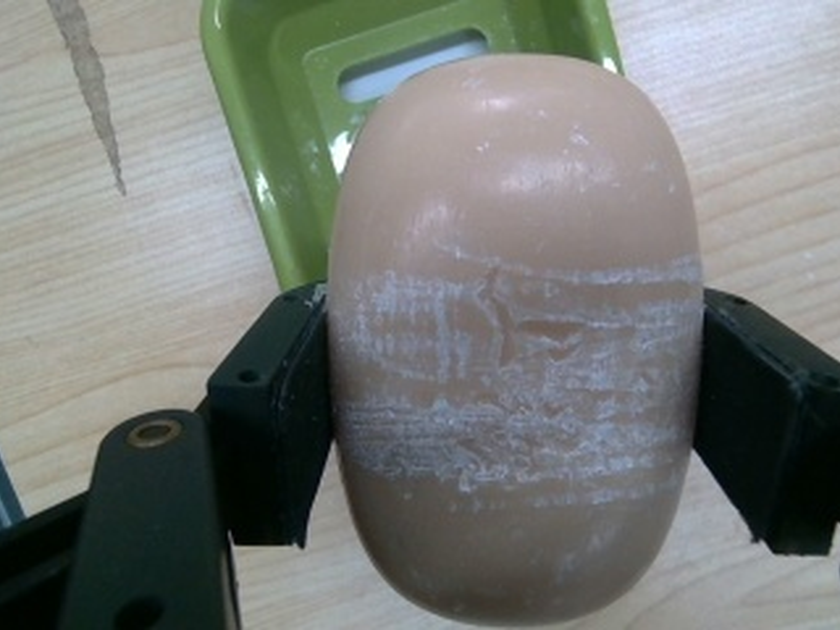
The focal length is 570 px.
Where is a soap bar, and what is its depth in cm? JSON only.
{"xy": [515, 282], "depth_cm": 6.5}
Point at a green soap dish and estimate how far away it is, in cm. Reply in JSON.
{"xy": [308, 59], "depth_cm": 16.1}
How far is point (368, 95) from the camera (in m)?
0.162
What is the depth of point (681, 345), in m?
0.071
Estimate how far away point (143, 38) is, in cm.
16.9
